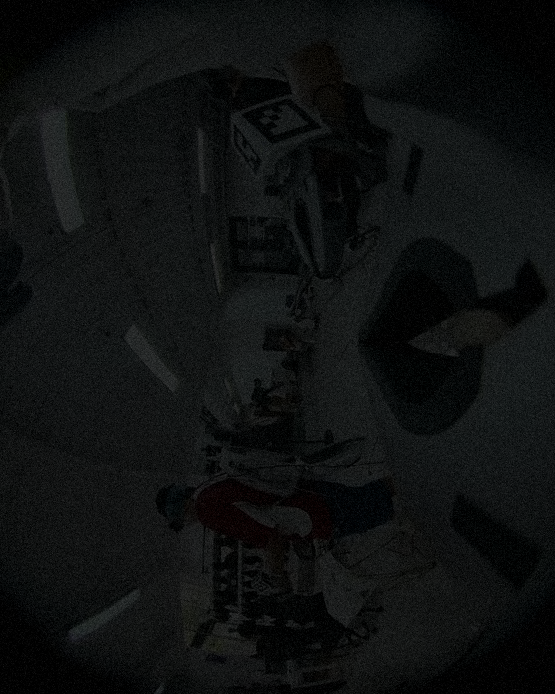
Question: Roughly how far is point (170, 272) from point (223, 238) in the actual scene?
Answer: approximately 2.47m

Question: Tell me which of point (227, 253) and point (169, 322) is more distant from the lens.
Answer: point (227, 253)

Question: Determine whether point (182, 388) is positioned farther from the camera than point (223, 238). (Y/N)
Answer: N

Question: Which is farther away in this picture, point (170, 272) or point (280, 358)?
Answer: point (280, 358)

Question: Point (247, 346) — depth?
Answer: approximately 4.30m

